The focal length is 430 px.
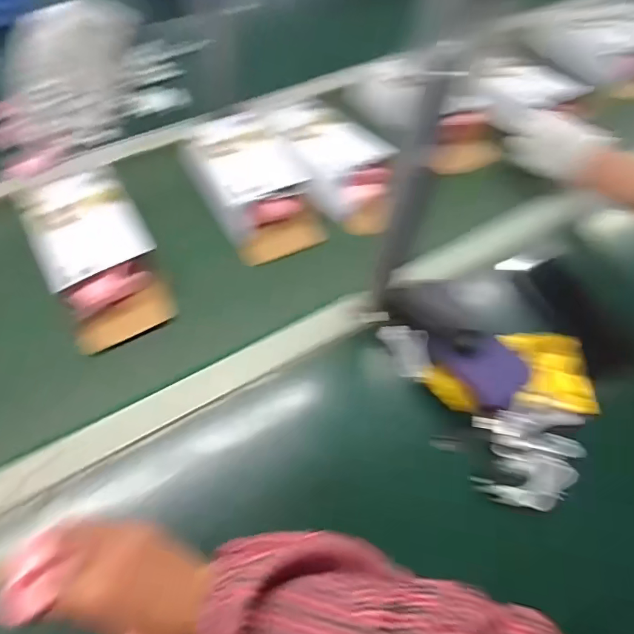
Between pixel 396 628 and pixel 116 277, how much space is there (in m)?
0.426

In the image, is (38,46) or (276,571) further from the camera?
(38,46)

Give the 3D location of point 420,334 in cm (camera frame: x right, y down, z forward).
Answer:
(11.6, 2.0, 50.4)

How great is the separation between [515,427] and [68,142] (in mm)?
726

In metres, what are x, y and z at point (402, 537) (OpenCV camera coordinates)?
(0.148, 0.388, 0.779)

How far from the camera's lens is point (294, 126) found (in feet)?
2.048

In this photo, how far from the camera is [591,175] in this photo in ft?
2.130

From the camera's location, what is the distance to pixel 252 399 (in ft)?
3.053

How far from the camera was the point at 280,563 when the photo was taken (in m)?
0.331

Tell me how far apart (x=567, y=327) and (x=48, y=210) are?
2.567 feet

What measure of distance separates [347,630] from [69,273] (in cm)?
44.4

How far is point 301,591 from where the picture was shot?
34.7 centimetres

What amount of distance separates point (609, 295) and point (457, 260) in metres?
0.277

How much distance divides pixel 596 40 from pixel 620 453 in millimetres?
765

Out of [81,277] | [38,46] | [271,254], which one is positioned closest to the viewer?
[81,277]

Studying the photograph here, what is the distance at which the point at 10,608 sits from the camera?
33.0 cm

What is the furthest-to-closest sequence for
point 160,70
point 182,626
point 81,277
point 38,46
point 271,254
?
point 160,70 → point 38,46 → point 271,254 → point 81,277 → point 182,626

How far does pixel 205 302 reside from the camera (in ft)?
2.831

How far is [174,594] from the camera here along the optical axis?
0.329 metres

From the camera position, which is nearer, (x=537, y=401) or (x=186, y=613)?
(x=186, y=613)

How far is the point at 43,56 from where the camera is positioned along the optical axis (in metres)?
0.636

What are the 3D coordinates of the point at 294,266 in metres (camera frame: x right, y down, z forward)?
(-0.048, -0.106, 0.893)

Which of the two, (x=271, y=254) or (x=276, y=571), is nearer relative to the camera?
(x=276, y=571)
